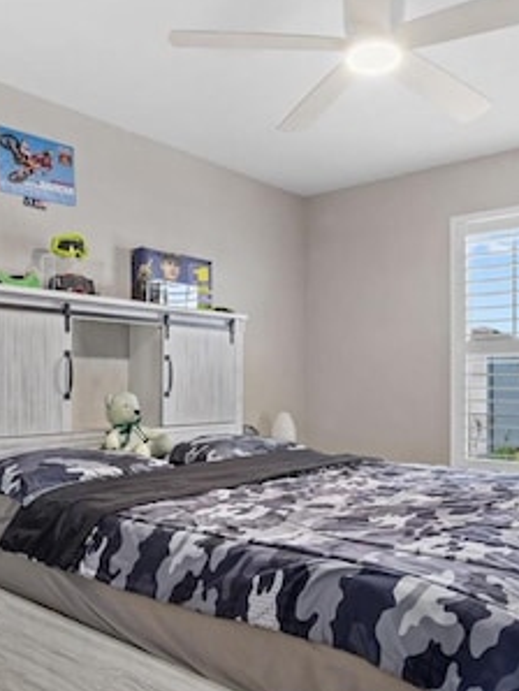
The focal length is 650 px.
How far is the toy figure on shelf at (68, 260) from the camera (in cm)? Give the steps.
Edges: (72, 232), (72, 292)
Actual span ≈ 26.7 cm
Apparent span = 292 − 232 = 60 px
Depth = focal length × actual span ÷ apparent span = 650 × 26.7 ÷ 60 = 289.2 cm
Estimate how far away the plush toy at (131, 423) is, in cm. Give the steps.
Edges: (102, 441), (171, 441)
Actual span ≈ 30.6 cm
Apparent span = 171 − 102 = 69 px
Depth = focal length × actual span ÷ apparent span = 650 × 30.6 ÷ 69 = 288.3 cm
